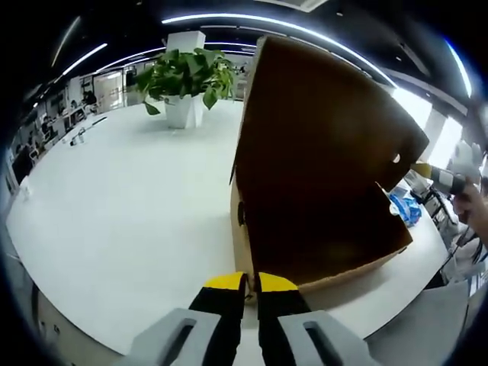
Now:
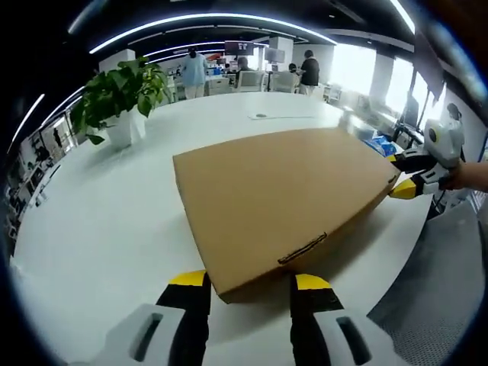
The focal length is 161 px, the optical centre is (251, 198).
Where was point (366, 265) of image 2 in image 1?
[354, 310]
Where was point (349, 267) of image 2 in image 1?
[340, 306]
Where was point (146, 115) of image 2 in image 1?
[209, 107]
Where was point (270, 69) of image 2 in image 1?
hidden
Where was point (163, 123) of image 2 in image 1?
[220, 118]
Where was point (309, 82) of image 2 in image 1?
hidden
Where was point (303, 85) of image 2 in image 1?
hidden
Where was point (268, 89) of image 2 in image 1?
hidden
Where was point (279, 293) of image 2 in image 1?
hidden
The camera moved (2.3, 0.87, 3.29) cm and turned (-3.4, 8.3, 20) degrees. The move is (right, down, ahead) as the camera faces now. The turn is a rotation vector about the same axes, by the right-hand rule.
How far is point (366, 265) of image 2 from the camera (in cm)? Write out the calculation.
In image 1: (354, 310)
Lens distortion: too large to triangulate
Estimated depth ≈ 17.1 cm
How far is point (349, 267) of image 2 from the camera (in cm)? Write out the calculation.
In image 1: (340, 306)
Lens distortion: too large to triangulate
Estimated depth ≈ 17.2 cm
